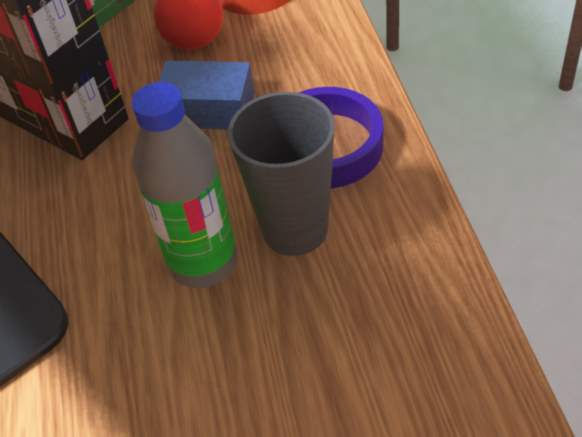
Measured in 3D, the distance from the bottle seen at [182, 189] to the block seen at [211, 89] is 19 centimeters.
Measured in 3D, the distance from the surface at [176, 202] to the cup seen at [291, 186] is 8 centimeters.
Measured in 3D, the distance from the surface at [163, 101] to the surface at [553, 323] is 103 centimeters.
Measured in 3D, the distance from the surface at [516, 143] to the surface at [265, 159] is 112 centimeters.
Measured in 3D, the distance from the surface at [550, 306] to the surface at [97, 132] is 93 centimeters.
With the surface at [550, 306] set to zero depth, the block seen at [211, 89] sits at -69 centimeters.
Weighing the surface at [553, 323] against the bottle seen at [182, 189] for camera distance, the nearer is the bottle seen at [182, 189].
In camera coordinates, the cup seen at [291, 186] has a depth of 54 centimeters.
